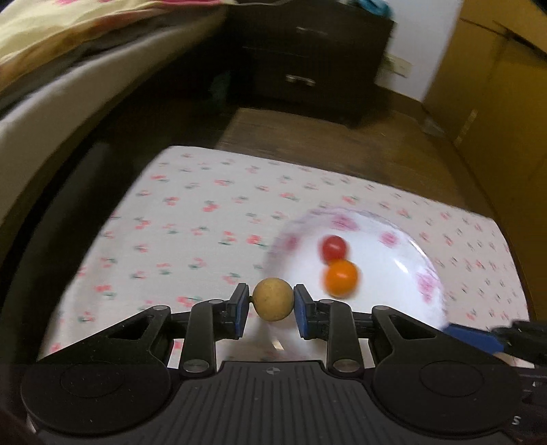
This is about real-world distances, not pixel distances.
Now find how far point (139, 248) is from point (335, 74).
Around 88.3 cm.
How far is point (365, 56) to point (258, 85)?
Around 41.5 cm.
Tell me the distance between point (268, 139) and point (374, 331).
Around 35.4 cm.
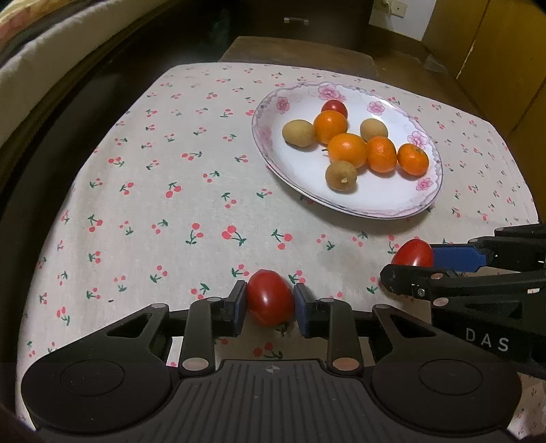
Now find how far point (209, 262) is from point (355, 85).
Around 30.9 cm.
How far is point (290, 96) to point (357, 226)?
Around 15.3 cm.
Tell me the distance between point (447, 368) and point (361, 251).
Around 14.6 cm.
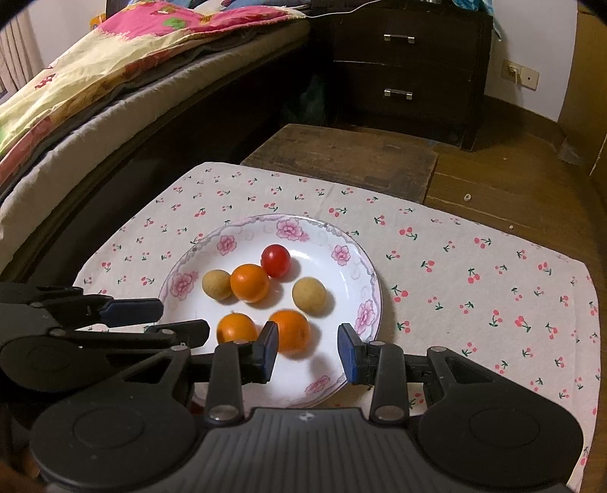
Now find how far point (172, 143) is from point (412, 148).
Around 40.1 cm.
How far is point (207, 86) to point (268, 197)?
Around 32.6 cm.
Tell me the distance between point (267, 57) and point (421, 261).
Around 64.7 cm.
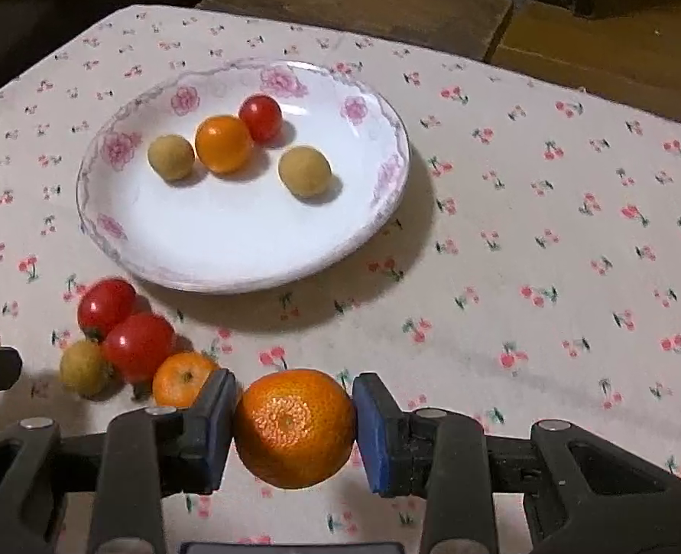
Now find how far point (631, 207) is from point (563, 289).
Around 8.2 cm.
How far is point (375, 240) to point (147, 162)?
Around 14.8 cm.
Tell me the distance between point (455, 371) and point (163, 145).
Around 20.4 cm.
